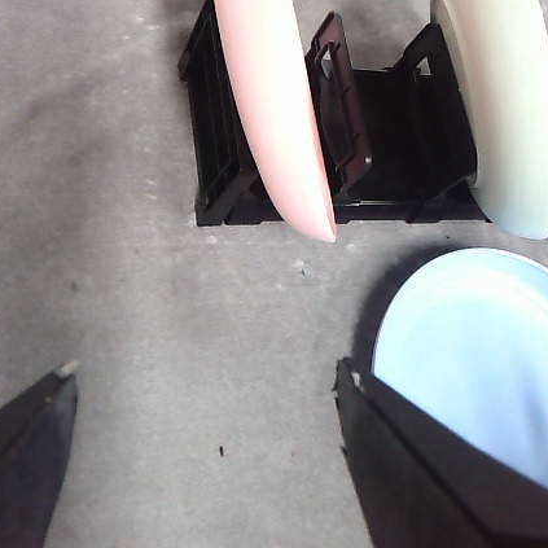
distance from fingertips to the blue plate at pixel (509, 365): 347 millimeters
distance from fingertips to the pink plate at pixel (271, 82): 152 millimeters
distance from fingertips to the cream plate at pixel (503, 82): 236 millimeters
distance from fingertips to the rack at pixel (380, 122): 341 millimeters
